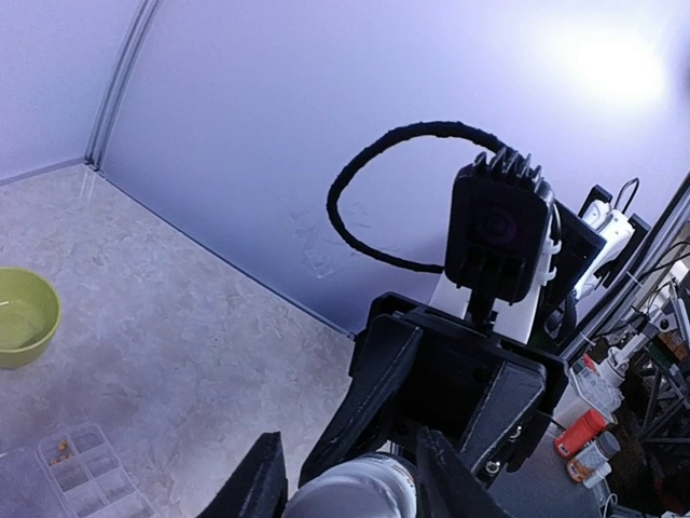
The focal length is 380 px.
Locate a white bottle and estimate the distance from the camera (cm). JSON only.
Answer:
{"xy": [350, 493], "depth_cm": 8.1}

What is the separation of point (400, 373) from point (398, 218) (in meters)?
0.498

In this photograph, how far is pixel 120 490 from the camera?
24.4cm

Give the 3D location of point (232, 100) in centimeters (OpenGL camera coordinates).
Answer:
(-19.6, 27.3, -59.8)

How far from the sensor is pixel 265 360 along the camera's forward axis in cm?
48.2

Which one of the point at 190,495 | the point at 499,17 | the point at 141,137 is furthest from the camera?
the point at 141,137

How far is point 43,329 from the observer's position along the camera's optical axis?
30.2cm

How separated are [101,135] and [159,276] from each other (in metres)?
0.392

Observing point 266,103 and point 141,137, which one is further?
point 141,137

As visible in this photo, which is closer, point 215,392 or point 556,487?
point 215,392

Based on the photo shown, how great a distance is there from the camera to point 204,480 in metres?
0.300

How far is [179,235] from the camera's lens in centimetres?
59.9

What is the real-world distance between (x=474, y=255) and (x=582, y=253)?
11.6 cm

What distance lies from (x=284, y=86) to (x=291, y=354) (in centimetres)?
42.0

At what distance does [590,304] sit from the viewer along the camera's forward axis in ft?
2.011

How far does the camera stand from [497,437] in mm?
108

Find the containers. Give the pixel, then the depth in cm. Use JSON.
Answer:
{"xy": [92, 479], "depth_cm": 23.5}

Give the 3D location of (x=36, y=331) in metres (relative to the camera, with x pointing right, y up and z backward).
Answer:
(-0.321, -0.075, -0.299)

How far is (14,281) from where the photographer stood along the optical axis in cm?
29.4
